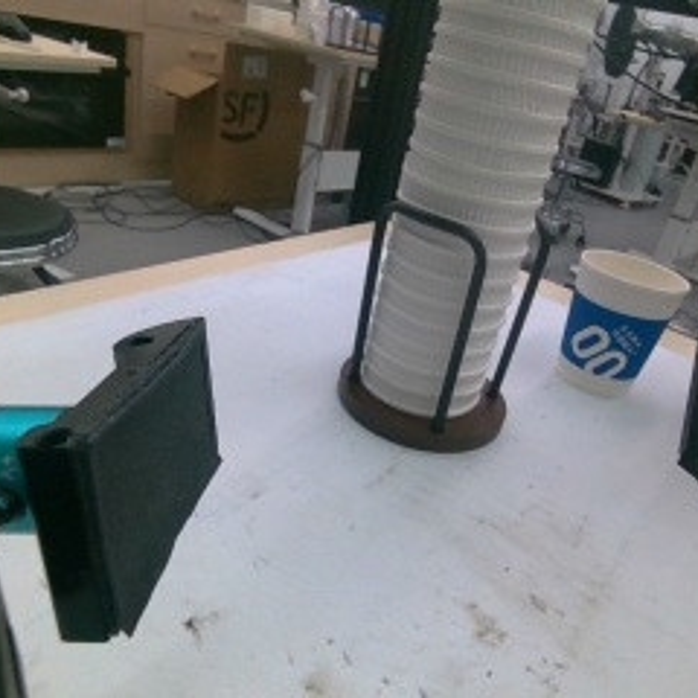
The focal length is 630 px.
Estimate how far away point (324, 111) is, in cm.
217.1
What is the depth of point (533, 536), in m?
0.314
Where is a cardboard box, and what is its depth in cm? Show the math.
Pixel: (239, 109)
Edge pixels: (234, 45), (234, 205)
Apparent size = 205 - 45 = 160 px
Actual size ≈ 60.5 cm
Distance = focal length · actual size / apparent size = 630 · 60.5 / 160 = 238.2 cm
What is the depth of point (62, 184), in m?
2.484
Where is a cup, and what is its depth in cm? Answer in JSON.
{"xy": [629, 295], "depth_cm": 42.7}
